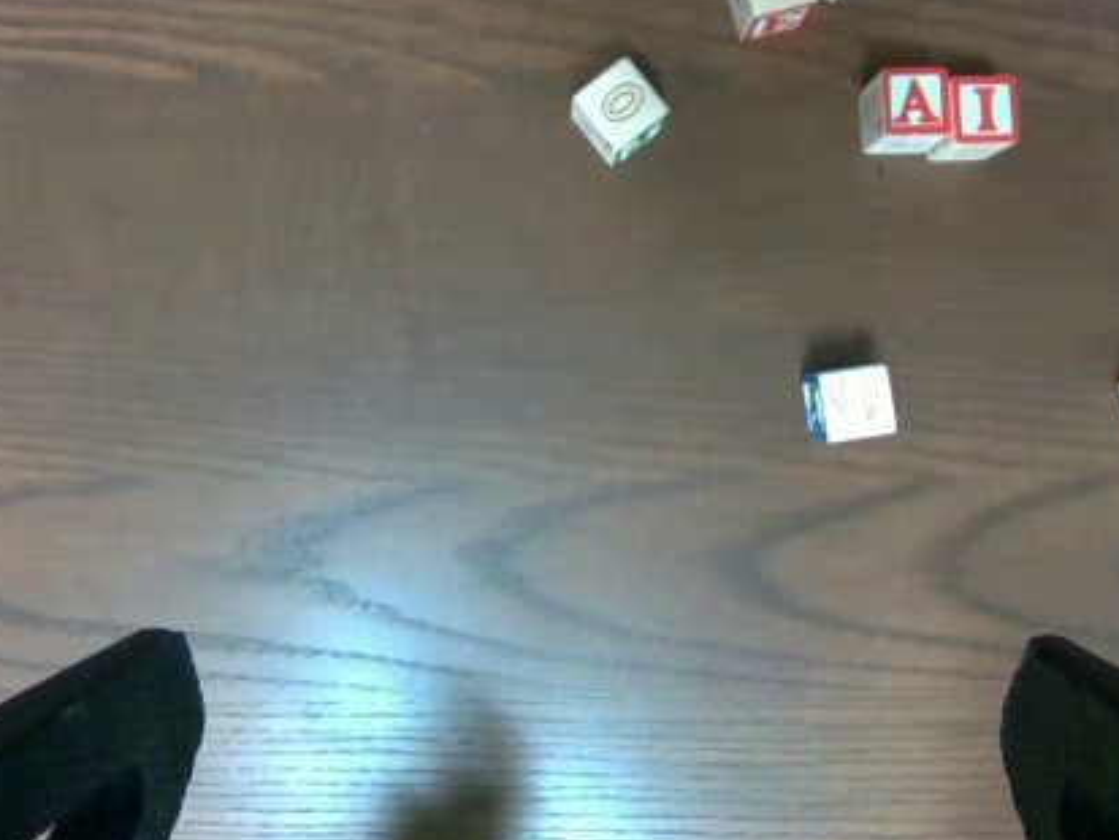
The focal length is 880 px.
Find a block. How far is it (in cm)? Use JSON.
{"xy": [621, 109], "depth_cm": 37.4}
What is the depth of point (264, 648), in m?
0.391
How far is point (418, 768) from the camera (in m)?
0.393
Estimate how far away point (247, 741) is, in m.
0.390
